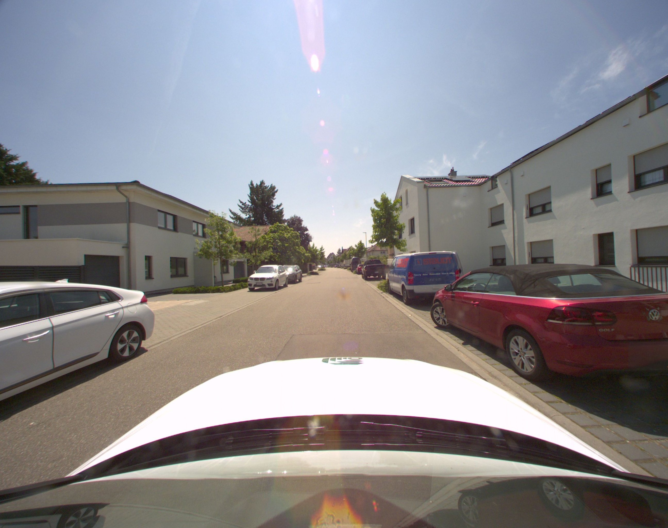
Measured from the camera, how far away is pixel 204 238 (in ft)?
73.5

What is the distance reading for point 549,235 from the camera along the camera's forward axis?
1349 cm

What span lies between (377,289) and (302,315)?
26.0 feet

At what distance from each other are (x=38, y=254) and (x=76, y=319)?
13049 millimetres

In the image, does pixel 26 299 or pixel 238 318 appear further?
pixel 238 318

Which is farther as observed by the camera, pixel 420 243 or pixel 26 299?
pixel 420 243

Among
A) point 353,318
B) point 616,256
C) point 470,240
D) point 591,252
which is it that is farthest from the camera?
point 470,240

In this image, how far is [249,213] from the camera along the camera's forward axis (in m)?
60.4

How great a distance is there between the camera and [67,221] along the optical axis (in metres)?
14.5

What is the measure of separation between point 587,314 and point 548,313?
1.09ft

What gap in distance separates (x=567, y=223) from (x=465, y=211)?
7.64 m

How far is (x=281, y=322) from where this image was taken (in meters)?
6.71

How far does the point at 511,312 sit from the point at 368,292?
10051mm

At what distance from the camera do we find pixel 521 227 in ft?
51.0

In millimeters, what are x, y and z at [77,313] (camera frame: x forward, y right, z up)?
(3648, -3815, -732)

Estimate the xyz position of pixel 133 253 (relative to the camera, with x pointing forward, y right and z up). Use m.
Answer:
(14.54, -11.93, 0.51)

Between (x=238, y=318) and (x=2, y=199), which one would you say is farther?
(x=2, y=199)

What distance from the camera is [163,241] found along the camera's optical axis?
1696cm

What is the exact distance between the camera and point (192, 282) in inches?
797

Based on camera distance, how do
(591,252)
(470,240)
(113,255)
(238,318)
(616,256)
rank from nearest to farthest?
(238,318) < (616,256) < (591,252) < (113,255) < (470,240)

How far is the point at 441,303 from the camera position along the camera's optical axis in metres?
5.64

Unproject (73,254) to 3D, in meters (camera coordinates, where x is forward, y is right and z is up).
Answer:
(11.77, -12.48, 0.39)

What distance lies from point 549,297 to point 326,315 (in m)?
5.46
